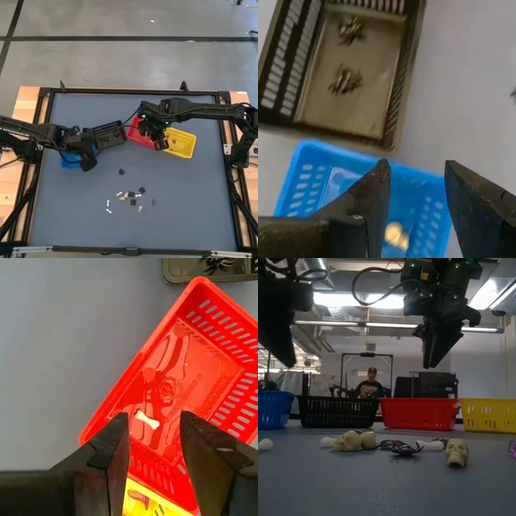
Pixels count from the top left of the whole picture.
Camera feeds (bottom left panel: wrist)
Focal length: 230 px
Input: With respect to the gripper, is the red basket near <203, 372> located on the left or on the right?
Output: right
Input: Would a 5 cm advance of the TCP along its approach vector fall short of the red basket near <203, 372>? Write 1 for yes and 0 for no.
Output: 1
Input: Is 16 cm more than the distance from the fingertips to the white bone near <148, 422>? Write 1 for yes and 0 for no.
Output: 1
